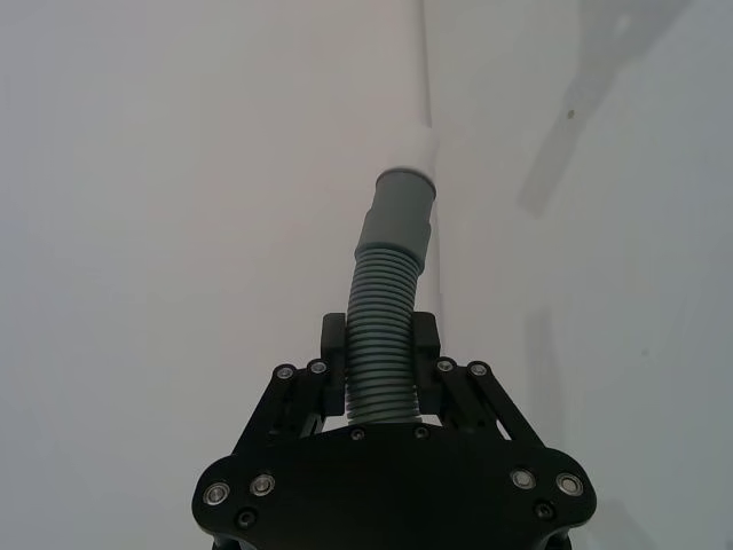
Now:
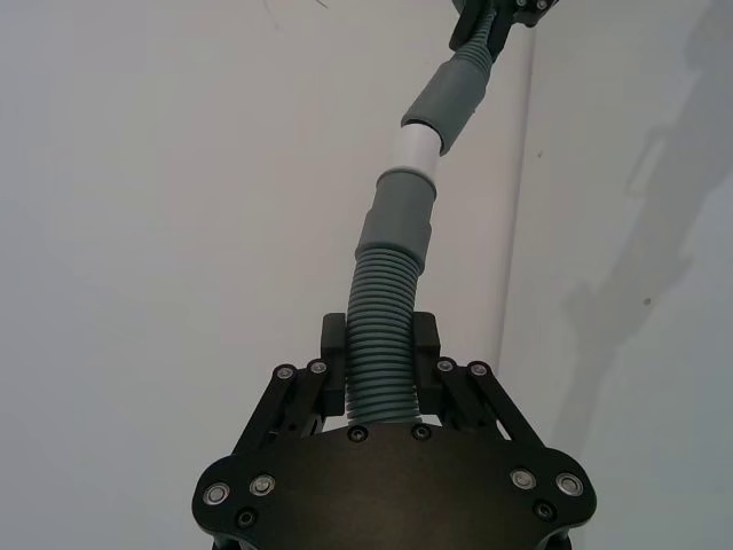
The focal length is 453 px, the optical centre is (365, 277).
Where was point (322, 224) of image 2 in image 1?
[192, 94]
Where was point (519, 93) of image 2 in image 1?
out of view
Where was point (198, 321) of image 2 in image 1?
[70, 236]
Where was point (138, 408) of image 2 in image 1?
[27, 346]
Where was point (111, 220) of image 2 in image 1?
out of view
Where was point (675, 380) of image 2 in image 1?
[588, 194]
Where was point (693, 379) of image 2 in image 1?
[606, 189]
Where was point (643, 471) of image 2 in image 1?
[562, 293]
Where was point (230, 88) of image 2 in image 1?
out of view
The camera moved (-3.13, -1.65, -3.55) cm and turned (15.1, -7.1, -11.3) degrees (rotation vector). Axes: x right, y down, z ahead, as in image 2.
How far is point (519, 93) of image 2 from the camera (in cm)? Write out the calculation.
In image 1: out of view, so can't triangulate
Estimated depth ≈ 59.0 cm
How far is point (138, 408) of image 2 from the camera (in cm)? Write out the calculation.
In image 1: (27, 346)
Lens distortion: small
Corrected for the turn = (27, 346) rotated by (-15.1, 7.1, 11.3) degrees = (74, 401)
Disparity in x = 74 - 138 = -64 px
Pixels from centre = 74 - 365 = -291 px
Depth = (focal length * move right - pixels from centre * move ahead) / disparity = (453 * (-3.13) - (-291) * (-3.55)) / (-64) = (-1417.89 - 1033.05) / (-64) = -2450.94 / (-64) = 38.3 cm
